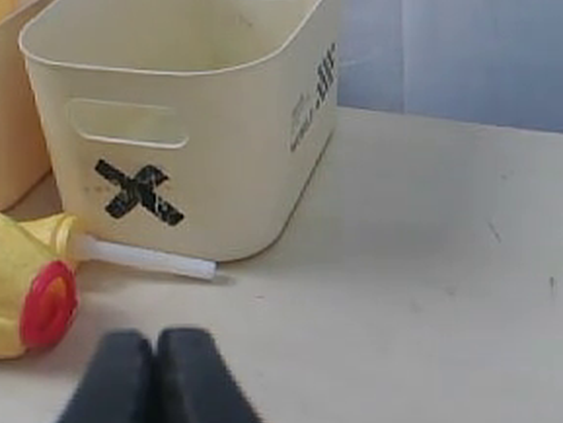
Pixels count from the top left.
Is the distance from the camera to pixel (39, 195) smaller than the distance from the camera to pixel (63, 262)?
A: Yes
B: No
B
Which of the two, pixel (279, 98) or pixel (560, 39), is further from the camera?
A: pixel (560, 39)
B: pixel (279, 98)
A
How far is pixel (493, 271) from where the picture was taken?
A: 24in
B: 11in
A
Depth reading at pixel (207, 84)?
A: 21in
B: 8in
C: 13in
D: 5in
A
Please compute the straight-line distance between pixel (207, 84) and pixel (493, 209).
A: 9in
B: 5in
A
i need the depth for pixel (493, 209)
A: 26in
B: 17in
A
How far is pixel (279, 98) to pixel (493, 271)?
A: 9in
B: 7in
C: 19in
D: 13in
B
